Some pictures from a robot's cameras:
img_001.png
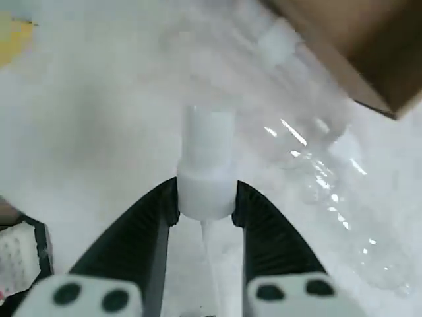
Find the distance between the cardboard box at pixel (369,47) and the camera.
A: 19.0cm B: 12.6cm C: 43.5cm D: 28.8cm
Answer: A
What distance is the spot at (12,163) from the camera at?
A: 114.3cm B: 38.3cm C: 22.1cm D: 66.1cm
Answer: C
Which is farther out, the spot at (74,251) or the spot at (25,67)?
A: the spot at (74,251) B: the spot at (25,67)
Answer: A
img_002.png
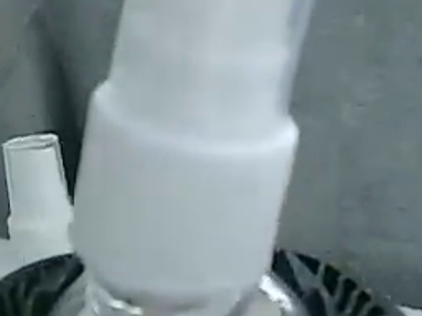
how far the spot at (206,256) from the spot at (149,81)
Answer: 2.4cm
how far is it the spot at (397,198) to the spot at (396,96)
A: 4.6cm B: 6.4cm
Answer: B
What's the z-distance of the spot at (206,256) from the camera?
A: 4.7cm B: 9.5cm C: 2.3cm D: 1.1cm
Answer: B
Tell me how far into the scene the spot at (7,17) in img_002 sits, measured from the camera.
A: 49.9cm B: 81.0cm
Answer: A
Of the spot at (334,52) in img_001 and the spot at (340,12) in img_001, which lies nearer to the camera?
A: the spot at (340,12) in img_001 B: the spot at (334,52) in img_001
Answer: B
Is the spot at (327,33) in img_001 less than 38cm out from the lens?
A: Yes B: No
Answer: A
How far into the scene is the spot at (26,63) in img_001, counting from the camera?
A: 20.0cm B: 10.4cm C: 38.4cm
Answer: A
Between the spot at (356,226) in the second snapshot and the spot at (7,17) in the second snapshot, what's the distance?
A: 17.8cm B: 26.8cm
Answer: B
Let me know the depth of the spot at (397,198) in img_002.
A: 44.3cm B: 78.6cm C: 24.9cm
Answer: A
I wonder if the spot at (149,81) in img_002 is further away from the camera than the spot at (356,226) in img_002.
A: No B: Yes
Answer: A
